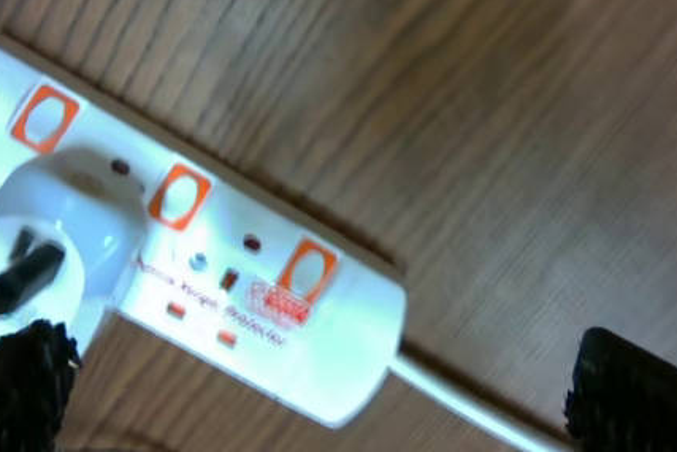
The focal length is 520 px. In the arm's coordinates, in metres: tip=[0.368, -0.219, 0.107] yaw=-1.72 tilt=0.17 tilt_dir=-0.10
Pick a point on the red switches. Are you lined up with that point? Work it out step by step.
Red switches: at (178, 194)
Going straight down, the gripper lands at: (332, 178)
Gap right in the image: about -0.056 m
Gap up in the image: about 0.000 m
Image right, in the arm's axes = (cos(yaw), sin(yaw)) = (cos(-1.72), sin(-1.72)) = (-0.149, -0.989)
Image up, in the arm's axes = (-sin(yaw), cos(yaw)) = (0.989, -0.149)
Move = gap right * image right + gap up * image up = -0.056 * (-0.149, -0.989) + 0.000 * (0.989, -0.149) = (0.008, 0.055) m
New position = tip + move = (0.368, -0.219) + (0.008, 0.055) = (0.376, -0.164) m
Distance to move = sqrt(0.008^2 + 0.055^2) = 0.056 m
Lined up (within 0.02 m)? 0.056 >= 0.02, so no
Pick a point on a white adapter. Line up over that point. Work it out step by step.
White adapter: at (99, 222)
Going straight down, the gripper lands at: (332, 178)
Gap right in the image: about -0.070 m
Gap up in the image: about 0.001 m
Image right, in the arm's axes = (cos(yaw), sin(yaw)) = (cos(-1.72), sin(-1.72)) = (-0.149, -0.989)
Image up, in the arm's axes = (-sin(yaw), cos(yaw)) = (0.989, -0.149)
Move = gap right * image right + gap up * image up = -0.070 * (-0.149, -0.989) + 0.001 * (0.989, -0.149) = (0.011, 0.069) m
New position = tip + move = (0.368, -0.219) + (0.011, 0.069) = (0.379, -0.150) m
Distance to move = sqrt(0.011^2 + 0.069^2) = 0.070 m
Lined up before moving (within 0.02 m)? 0.070 >= 0.02, so no
